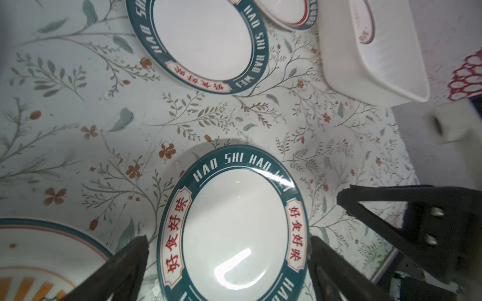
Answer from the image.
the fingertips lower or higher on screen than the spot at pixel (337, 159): lower
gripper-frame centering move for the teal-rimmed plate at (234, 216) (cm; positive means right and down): (0.6, 6.6)
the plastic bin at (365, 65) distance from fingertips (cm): 30.5
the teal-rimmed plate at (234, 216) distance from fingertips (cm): 10.4
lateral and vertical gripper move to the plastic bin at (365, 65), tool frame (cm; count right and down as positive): (20.2, -8.0)
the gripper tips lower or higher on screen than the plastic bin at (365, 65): lower
